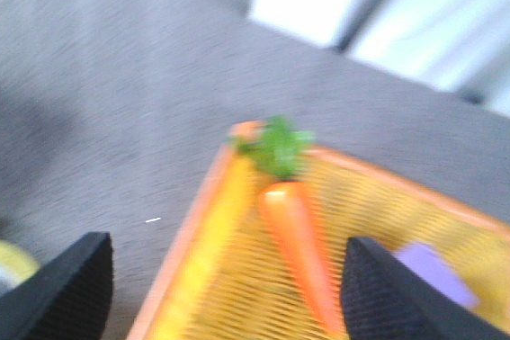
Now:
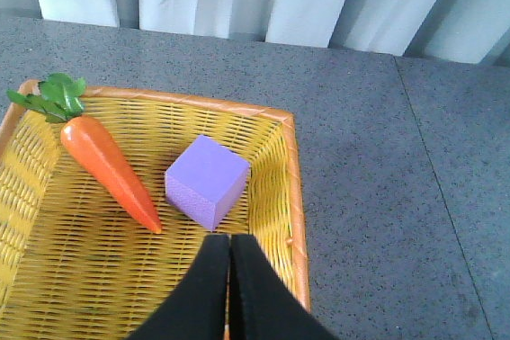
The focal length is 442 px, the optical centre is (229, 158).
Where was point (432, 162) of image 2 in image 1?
out of view
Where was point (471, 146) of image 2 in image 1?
out of view
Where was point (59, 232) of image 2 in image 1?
[229, 301]
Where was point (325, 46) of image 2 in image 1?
out of view
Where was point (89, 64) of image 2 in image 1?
[287, 89]
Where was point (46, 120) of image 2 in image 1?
[248, 168]
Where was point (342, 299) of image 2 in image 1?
out of view
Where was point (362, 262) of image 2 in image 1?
out of view
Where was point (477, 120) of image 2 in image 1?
out of view
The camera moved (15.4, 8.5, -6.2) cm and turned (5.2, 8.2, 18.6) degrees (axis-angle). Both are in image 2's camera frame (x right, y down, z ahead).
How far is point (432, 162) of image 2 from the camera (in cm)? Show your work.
In image 1: out of view, so can't triangulate
Estimated depth ≈ 56.5 cm
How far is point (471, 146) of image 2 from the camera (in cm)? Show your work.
In image 1: out of view, so can't triangulate
Estimated depth ≈ 59.2 cm
